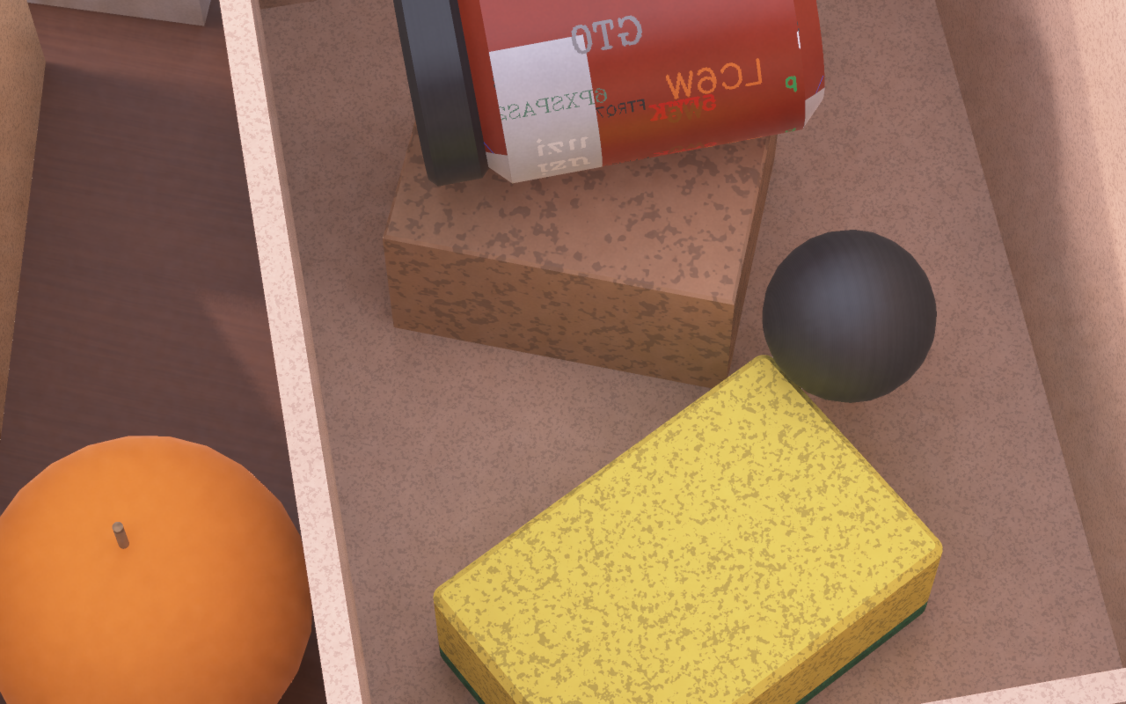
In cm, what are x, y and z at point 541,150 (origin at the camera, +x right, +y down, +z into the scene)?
(-0.5, -4.8, 69.7)

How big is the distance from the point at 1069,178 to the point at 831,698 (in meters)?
0.142

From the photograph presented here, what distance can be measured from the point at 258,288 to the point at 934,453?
0.185 metres

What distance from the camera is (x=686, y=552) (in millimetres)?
703

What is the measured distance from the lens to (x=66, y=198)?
2.612 ft

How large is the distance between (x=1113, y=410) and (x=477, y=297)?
16.4 cm

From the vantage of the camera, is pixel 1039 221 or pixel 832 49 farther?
pixel 832 49

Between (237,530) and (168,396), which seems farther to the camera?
(168,396)

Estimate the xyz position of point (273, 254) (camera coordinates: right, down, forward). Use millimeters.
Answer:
(-59, -20, 596)

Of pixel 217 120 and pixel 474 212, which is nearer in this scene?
pixel 474 212

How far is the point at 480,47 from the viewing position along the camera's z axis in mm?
684

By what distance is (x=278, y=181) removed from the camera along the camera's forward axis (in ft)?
1.979

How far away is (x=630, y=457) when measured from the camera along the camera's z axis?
0.714 metres

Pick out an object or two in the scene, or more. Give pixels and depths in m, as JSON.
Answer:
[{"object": "sponge", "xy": [698, 567], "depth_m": 0.701}]

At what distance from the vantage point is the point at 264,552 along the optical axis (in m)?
0.683

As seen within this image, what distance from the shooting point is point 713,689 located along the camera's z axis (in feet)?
2.256

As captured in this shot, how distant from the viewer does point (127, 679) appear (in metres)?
0.667

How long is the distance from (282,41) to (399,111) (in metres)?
0.040
